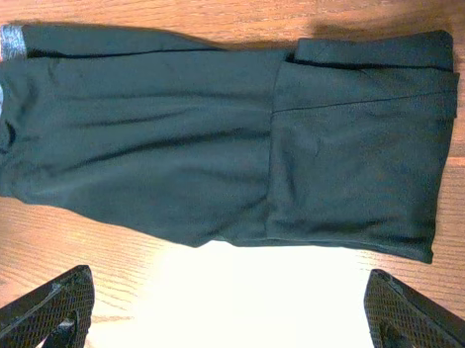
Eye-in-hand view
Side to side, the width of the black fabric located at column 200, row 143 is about 7 inches.
